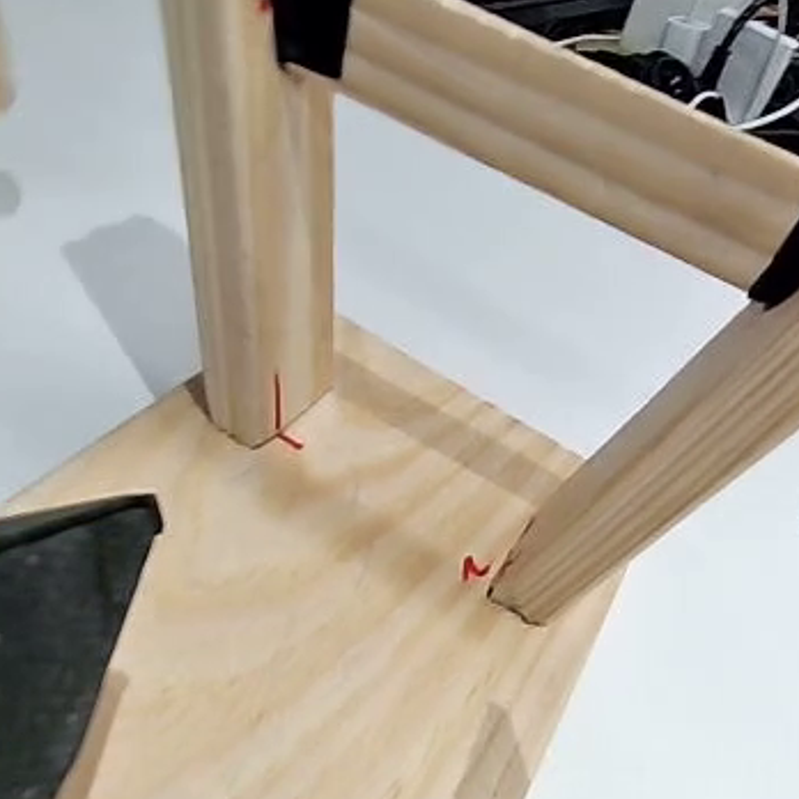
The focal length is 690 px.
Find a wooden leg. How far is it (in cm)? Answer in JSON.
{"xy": [251, 120], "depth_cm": 14.0}
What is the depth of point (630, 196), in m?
0.129
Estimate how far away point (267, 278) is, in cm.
16.1
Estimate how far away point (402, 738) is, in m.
0.149
